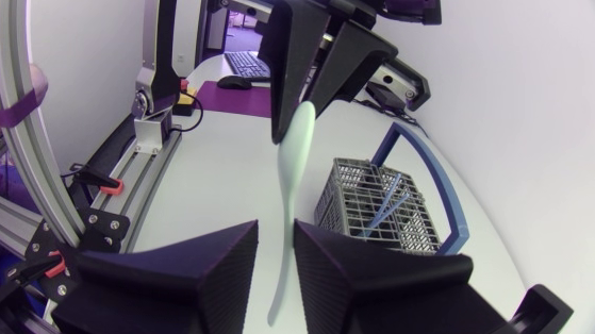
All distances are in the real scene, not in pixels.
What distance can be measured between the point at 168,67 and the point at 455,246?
0.46 meters

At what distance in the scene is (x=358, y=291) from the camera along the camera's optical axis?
0.134 ft

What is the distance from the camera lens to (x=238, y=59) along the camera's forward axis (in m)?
1.12

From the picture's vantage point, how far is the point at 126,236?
0.851 feet

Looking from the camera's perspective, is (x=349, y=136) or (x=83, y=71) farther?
(x=83, y=71)

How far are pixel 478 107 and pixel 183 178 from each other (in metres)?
0.91

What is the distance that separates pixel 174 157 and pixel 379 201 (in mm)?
403

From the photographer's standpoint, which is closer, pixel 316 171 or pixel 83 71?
pixel 316 171

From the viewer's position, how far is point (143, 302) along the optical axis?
0.04 m

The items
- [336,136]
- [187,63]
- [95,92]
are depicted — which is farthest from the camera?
[187,63]

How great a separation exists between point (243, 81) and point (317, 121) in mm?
309

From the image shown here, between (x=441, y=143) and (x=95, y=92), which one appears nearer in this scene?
(x=441, y=143)

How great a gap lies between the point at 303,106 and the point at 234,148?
46.9 cm

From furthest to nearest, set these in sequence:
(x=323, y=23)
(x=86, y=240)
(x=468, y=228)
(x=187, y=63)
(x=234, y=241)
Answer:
(x=187, y=63), (x=468, y=228), (x=86, y=240), (x=323, y=23), (x=234, y=241)

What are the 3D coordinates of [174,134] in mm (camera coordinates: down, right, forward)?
(-68, -260, 462)

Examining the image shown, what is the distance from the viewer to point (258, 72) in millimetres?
958

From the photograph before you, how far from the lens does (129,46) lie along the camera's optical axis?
146.4cm

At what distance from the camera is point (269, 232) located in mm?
382

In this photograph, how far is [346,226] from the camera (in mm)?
270

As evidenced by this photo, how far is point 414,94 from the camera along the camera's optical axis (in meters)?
0.15

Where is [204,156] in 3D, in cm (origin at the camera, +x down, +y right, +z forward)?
(-2.1, -19.6, 48.9)

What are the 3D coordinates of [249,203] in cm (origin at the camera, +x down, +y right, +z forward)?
(6.5, -8.4, 42.0)

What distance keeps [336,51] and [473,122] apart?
2.766 feet
